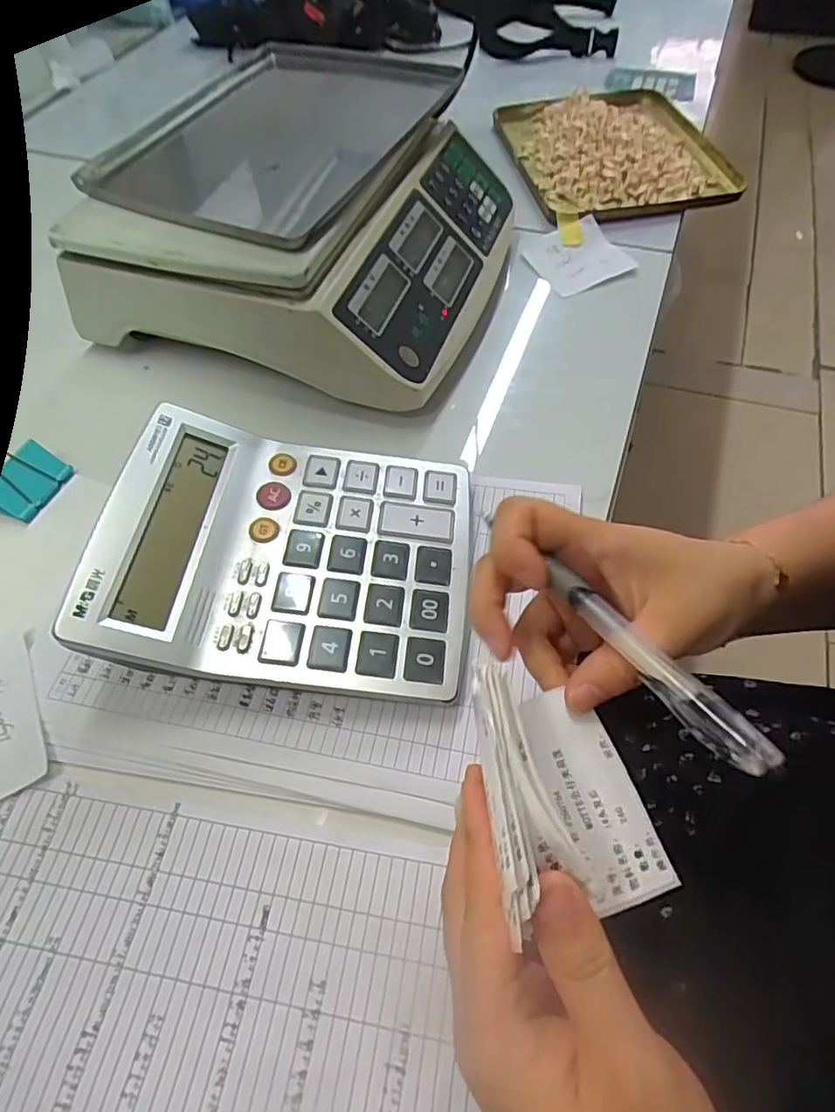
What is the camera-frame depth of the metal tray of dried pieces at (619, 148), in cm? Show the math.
Edges: (493, 113), (745, 189)
Real size parallel to the image plane ≈ 28.5 cm
Apparent size = √((745 − 493)² + (189 − 113)²) = 263 px
Focal length ≈ 580 px
Distance = focal length × real size / apparent size = 580 × 28.5 / 263 = 62.9 cm
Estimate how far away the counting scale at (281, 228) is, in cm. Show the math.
Edges: (49, 231), (513, 231)
Real size parallel to the image plane ≈ 38.9 cm
Apparent size = 513 − 49 = 464 px
Distance = focal length × real size / apparent size = 580 × 38.9 / 464 = 48.6 cm
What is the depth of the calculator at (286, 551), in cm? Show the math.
Edges: (75, 567), (465, 648)
Real size parallel to the image plane ≈ 22.8 cm
Apparent size = √((465 − 75)² + (648 − 567)²) = 398 px
Distance = focal length × real size / apparent size = 580 × 22.8 / 398 = 33.2 cm
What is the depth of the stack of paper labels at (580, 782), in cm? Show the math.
Edges: (501, 663), (600, 918)
Real size parallel to the image plane ≈ 8.8 cm
Apparent size = √((600 − 501)² + (918 − 663)²) = 274 px
Distance = focal length × real size / apparent size = 580 × 8.8 / 274 = 18.6 cm
